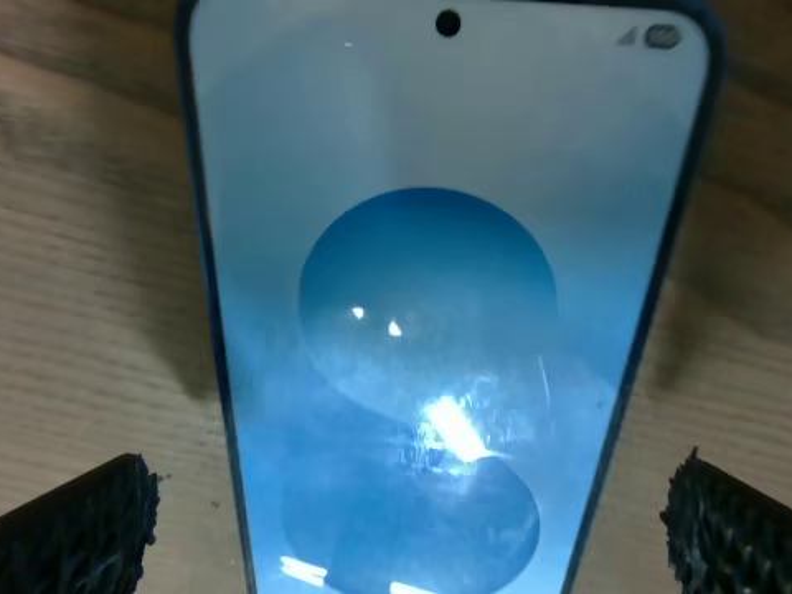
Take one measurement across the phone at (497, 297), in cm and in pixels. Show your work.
True size ≈ 8.1 cm
Opposite edges: (208, 297), (655, 297)
Apparent size = 655 - 208 = 447 px
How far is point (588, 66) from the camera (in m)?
0.080
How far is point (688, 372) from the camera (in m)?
0.104
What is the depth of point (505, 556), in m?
0.122
